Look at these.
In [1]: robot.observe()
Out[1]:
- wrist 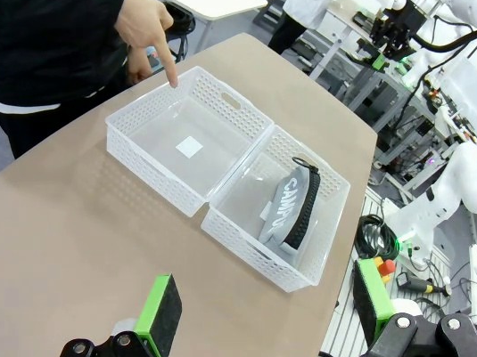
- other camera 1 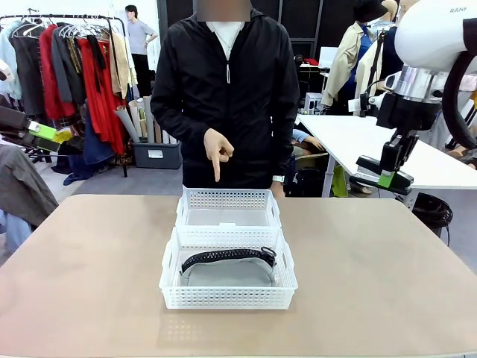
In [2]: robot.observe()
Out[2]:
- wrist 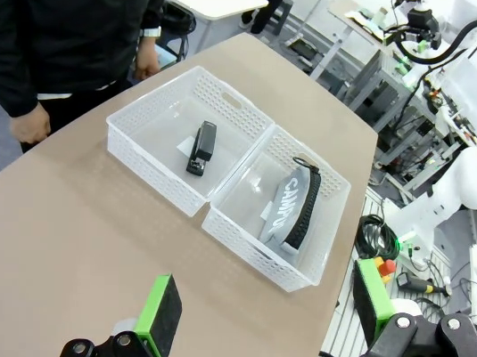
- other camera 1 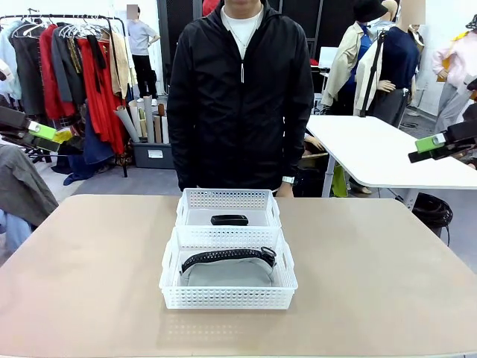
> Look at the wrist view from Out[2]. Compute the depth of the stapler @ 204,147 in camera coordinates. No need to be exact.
The estimated depth of the stapler @ 204,147 from the camera is 591 millimetres.
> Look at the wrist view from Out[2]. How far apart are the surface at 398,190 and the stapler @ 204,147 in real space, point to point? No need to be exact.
Going straight from the surface at 398,190 to the stapler @ 204,147 covers 2518 millimetres.
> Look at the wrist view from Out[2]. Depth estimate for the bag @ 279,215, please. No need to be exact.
The distance from the camera to the bag @ 279,215 is 582 millimetres.
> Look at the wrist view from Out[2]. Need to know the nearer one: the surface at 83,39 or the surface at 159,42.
Between the surface at 83,39 and the surface at 159,42, the one more in the foreground is the surface at 83,39.
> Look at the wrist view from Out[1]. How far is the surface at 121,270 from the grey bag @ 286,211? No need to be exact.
The vector from the surface at 121,270 to the grey bag @ 286,211 has a length of 298 millimetres.
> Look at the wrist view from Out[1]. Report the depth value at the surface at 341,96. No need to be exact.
From the lens, the surface at 341,96 is about 2869 millimetres away.
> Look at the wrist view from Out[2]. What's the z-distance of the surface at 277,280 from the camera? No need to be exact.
Looking through the camera, the surface at 277,280 is about 523 millimetres away.
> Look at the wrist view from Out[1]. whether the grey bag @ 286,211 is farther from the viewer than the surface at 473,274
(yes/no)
no
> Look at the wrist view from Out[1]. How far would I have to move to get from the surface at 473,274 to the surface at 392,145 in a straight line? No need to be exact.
distance from the surface at 473,274 to the surface at 392,145 is roughly 1905 millimetres
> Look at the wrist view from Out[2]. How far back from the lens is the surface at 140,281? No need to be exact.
Seen from the camera, the surface at 140,281 lies at a depth of 435 millimetres.
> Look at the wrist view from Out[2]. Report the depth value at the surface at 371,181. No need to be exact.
From the lens, the surface at 371,181 is about 2529 millimetres away.
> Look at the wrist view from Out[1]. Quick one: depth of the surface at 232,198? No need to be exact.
The camera sees the surface at 232,198 at a depth of 602 millimetres.
